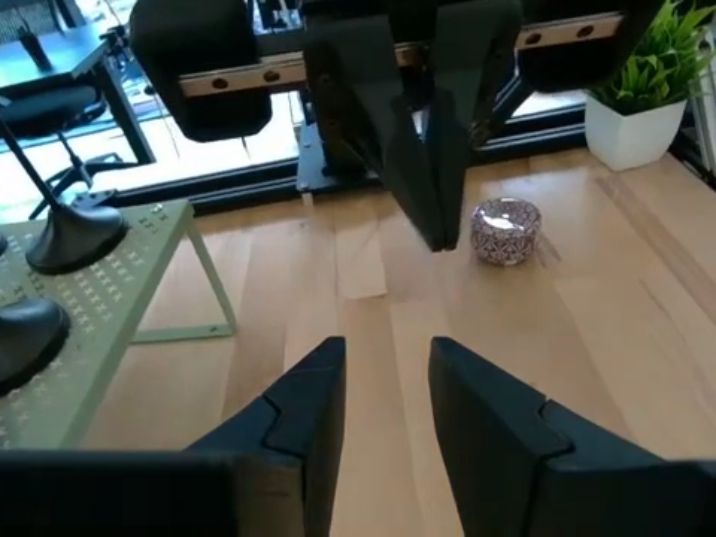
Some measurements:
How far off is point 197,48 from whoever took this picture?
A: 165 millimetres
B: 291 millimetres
A

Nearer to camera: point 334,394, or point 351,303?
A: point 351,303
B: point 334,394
B

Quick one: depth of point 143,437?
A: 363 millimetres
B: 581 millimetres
A

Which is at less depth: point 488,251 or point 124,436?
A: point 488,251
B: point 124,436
B

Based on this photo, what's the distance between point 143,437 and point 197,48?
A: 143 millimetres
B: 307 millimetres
B

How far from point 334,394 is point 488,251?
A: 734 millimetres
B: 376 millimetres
B

